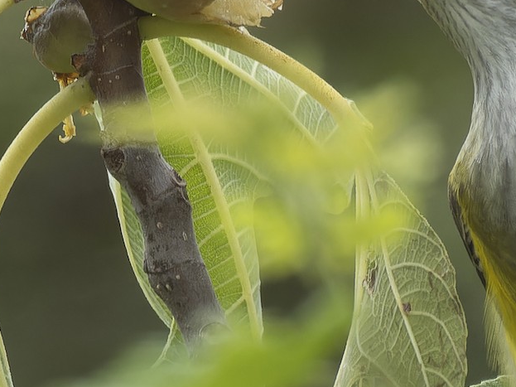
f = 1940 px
[request] At what distance from the camera does the pale leaf stalk @ (273, 61) appear? Give it in cm. Tell me briefly.
[reply] Around 28.7 centimeters.
[request] Between the pale leaf stalk @ (273, 61) and pixel (180, 284), what's the distance? Give it in cm. Tell me briefly.
[reply] Somewhere around 3.6 centimeters.
[request] Quick one: depth of pixel (180, 284)? Give it in cm. Answer in a sentence.
[reply] That's 27.2 centimeters.
[request] Report the depth value at pixel (222, 241). Give it in cm. Answer in a sentence.
[reply] I'd say 31.0 centimeters.
[request] Camera distance of pixel (324, 155)? Give it in cm. Tell me briefly.
[reply] Maybe 18.0 centimeters.
